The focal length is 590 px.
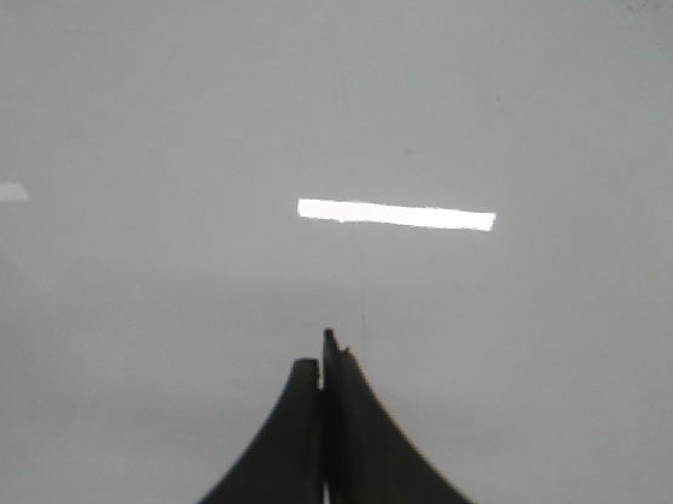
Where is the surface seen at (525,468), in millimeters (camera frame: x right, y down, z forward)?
(103, 118, 332)

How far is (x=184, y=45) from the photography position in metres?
0.321

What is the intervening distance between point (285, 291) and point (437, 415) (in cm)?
10.6

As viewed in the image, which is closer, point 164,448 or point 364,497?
point 364,497

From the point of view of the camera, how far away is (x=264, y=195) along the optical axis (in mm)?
321

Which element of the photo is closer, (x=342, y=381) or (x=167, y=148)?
(x=342, y=381)

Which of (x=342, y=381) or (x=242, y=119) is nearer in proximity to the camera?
(x=342, y=381)

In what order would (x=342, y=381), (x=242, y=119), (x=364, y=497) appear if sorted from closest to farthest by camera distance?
(x=364, y=497) → (x=342, y=381) → (x=242, y=119)

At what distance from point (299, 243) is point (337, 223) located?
0.024m

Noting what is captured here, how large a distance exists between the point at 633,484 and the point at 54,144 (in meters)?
0.366

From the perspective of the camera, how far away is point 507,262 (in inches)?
12.61

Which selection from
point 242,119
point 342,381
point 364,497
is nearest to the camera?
point 364,497

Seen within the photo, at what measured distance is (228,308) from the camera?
0.325m

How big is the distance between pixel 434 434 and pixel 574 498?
0.276 feet

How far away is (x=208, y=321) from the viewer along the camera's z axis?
1.069 ft

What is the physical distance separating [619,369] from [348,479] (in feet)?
0.943

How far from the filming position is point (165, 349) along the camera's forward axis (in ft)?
1.076

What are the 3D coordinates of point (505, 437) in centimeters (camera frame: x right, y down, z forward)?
(9.2, 10.1, 33.0)

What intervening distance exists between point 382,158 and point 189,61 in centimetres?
11.8

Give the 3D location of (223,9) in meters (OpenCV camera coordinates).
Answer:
(-0.062, -0.133, 0.321)

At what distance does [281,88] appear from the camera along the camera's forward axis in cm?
32.1

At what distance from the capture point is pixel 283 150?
0.320 metres

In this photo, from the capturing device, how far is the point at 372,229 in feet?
1.051
